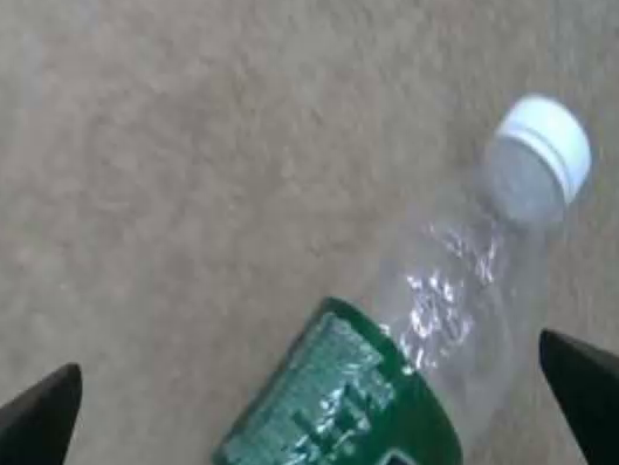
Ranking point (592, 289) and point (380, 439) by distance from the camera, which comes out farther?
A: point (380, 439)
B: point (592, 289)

B

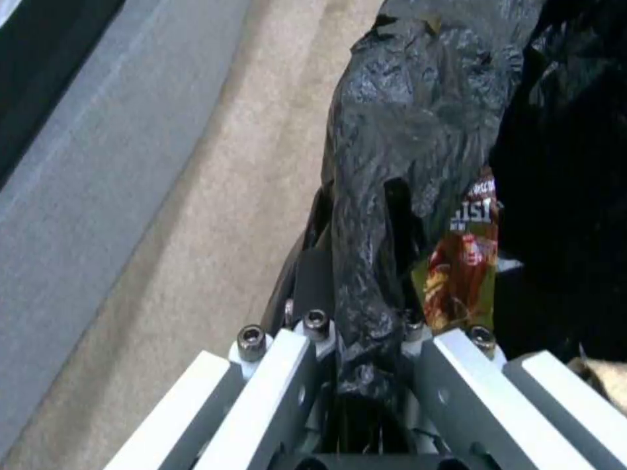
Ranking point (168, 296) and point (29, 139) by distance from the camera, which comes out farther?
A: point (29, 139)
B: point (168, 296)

B

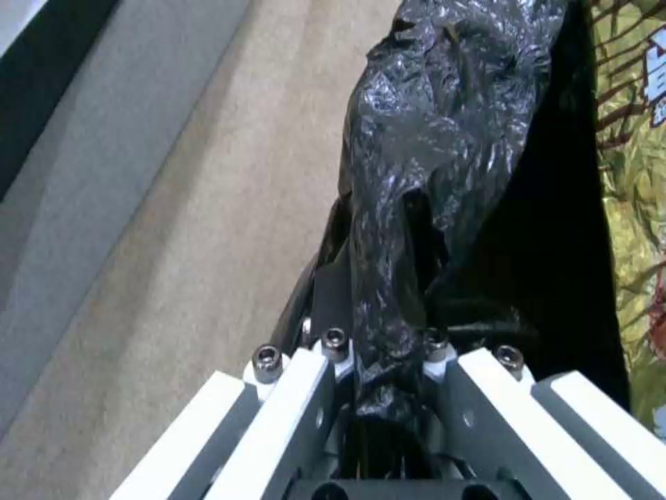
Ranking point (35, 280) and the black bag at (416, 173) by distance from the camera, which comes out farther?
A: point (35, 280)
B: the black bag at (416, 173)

A

